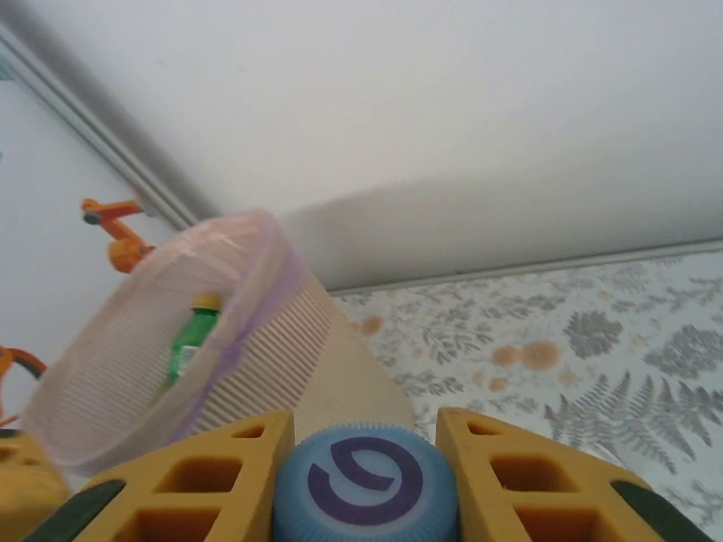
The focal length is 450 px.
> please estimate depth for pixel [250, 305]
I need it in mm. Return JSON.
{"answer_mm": 325}
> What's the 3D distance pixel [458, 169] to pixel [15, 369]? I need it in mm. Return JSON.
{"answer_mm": 629}
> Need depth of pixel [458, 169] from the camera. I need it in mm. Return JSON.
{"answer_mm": 574}
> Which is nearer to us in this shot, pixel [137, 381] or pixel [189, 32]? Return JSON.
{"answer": "pixel [137, 381]"}
